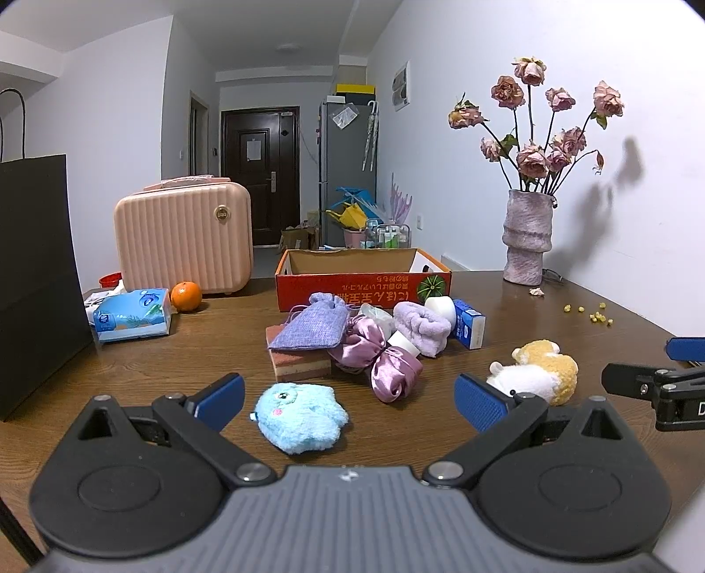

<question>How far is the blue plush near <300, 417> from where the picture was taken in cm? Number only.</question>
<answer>27.9</answer>
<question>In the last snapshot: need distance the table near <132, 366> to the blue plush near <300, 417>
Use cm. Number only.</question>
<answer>29.4</answer>
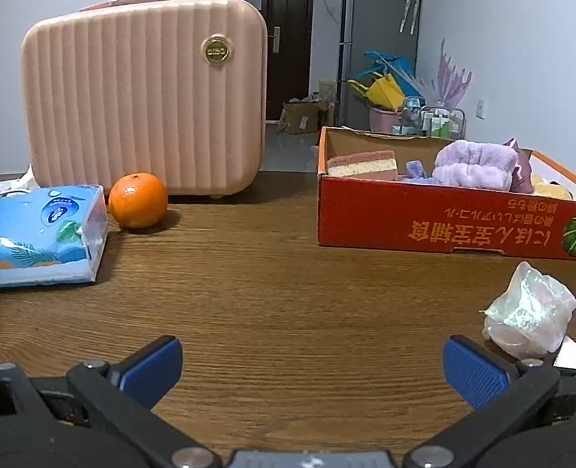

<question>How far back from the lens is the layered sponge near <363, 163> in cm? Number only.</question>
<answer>40.3</answer>
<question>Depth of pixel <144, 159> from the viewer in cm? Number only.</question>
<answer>44.9</answer>
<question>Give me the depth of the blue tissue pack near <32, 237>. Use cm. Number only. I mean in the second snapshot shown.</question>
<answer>29.0</answer>
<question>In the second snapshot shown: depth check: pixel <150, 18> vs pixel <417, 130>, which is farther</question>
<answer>pixel <417, 130></answer>
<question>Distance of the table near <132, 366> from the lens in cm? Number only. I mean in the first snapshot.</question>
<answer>39.4</answer>
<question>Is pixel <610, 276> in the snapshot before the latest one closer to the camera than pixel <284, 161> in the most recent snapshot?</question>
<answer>yes</answer>
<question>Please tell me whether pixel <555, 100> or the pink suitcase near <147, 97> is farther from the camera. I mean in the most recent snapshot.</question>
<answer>pixel <555, 100></answer>
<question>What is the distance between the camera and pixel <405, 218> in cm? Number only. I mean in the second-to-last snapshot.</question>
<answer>236.5</answer>
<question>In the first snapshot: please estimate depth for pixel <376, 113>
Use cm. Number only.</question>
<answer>290.3</answer>
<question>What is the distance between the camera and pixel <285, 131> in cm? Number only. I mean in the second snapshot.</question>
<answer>418.7</answer>
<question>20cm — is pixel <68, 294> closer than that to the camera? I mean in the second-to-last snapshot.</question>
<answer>no</answer>
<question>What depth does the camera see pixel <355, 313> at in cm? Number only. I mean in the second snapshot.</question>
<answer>29.5</answer>
